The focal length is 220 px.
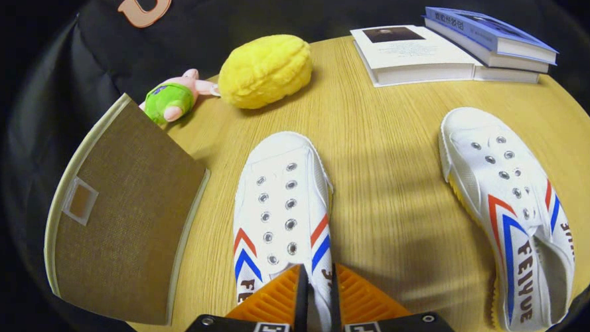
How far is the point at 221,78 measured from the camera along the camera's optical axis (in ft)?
0.986

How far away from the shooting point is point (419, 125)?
0.213 metres

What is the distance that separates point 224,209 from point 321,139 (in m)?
0.145

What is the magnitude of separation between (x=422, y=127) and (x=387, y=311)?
0.214 meters

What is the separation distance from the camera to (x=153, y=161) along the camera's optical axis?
20.4 centimetres

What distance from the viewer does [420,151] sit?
7.59 inches

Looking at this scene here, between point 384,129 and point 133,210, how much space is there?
0.288 m

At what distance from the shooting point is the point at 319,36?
534 mm

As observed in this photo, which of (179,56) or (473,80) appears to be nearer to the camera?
(473,80)

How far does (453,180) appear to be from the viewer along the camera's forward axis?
5.44 inches

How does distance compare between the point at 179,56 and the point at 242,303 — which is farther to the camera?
the point at 179,56

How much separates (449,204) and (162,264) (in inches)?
11.74

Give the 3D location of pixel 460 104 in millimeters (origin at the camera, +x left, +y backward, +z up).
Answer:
(-207, -207, 95)

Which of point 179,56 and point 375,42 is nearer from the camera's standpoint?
point 375,42

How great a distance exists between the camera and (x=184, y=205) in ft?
0.785

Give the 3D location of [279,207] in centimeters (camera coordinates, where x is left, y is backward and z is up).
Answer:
(1.2, -15.6, -3.5)

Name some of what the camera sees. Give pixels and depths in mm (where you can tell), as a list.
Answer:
- table (386,150): 208 mm
- box (121,224)
- small pink-and-green soft toy (174,100): 417 mm
- knobbly yellow plush (266,70): 265 mm

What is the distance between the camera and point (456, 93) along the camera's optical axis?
22.1cm
